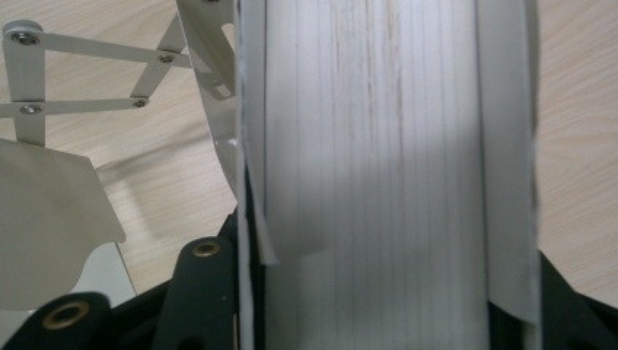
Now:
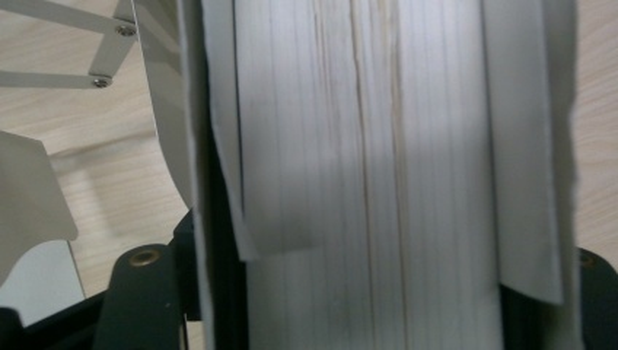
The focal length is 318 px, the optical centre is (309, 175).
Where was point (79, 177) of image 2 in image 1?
[121, 186]
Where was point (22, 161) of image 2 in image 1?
[77, 175]
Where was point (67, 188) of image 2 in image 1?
[112, 196]
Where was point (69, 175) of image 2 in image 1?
[112, 185]
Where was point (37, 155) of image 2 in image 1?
[86, 169]
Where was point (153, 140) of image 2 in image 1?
[183, 148]
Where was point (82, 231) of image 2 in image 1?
[128, 233]
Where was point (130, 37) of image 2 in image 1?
[169, 63]
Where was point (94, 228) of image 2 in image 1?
[137, 230]
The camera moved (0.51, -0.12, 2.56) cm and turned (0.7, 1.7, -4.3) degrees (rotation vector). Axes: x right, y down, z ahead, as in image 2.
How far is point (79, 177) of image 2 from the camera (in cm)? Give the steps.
Match in image 1: (121, 186)
Lens distortion: small
Without the rotation = (121, 186) rotated by (-0.7, -1.7, 4.3) degrees = (108, 175)
Shift in x = 108 - 79 = 29 px
Pixels from centre = 108 - 309 = -201 px
Depth = (focal length * move right - pixels from centre * move ahead) / shift = (318 * 0.51 - (-201) * 2.56) / 29 = (162.18 - (-514.56)) / 29 = 676.74 / 29 = 23.3 cm
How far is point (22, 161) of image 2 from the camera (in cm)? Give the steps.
Match in image 1: (77, 175)
Lens distortion: small
Without the rotation = (77, 175) rotated by (-0.7, -1.7, 4.3) degrees = (63, 161)
Shift in x = 63 - 22 = 41 px
Pixels from centre = 63 - 309 = -246 px
Depth = (focal length * move right - pixels from centre * move ahead) / shift = (318 * 0.51 - (-246) * 2.56) / 41 = (162.18 - (-629.76)) / 41 = 791.94 / 41 = 19.3 cm
